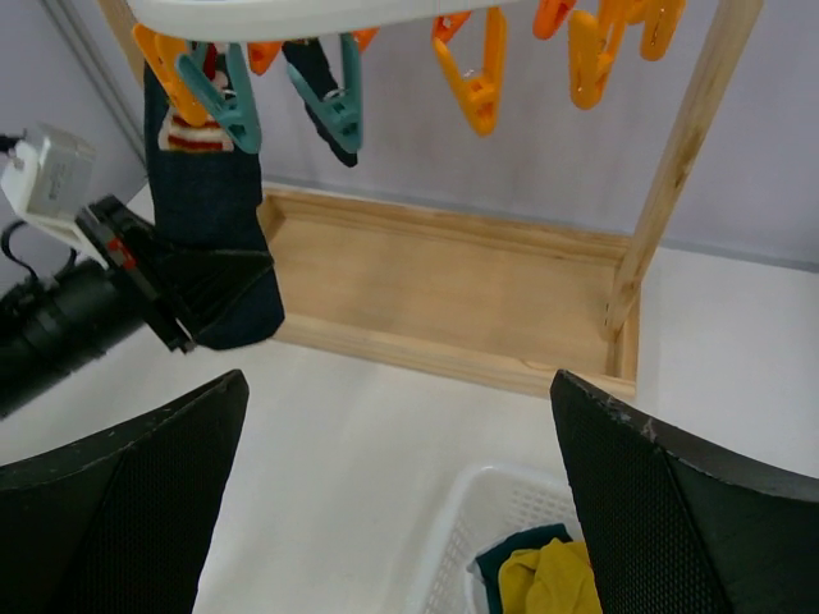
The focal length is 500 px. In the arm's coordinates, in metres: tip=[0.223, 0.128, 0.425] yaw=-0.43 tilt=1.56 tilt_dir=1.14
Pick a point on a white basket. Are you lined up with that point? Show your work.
White basket: pixel (495, 502)
Where the gripper would land if lowered vertically: (437, 592)
Error right in the image: about 0.056 m
Error up in the image: about 0.076 m
Image right, in the arm's axes = (cos(yaw), sin(yaw)) = (cos(-0.43), sin(-0.43)) = (0.909, -0.417)
Image up, in the arm's axes = (-sin(yaw), cos(yaw)) = (0.417, 0.909)
Move = error right * image right + error up * image up = 0.056 * (0.909, -0.417) + 0.076 * (0.417, 0.909) = (0.083, 0.046) m
Target = tip + move = (0.223, 0.128) + (0.083, 0.046) = (0.306, 0.174) m
Distance to move = sqrt(0.083^2 + 0.046^2) = 0.095 m
Lined up (within 0.02 m)? 0.095 >= 0.02, so no
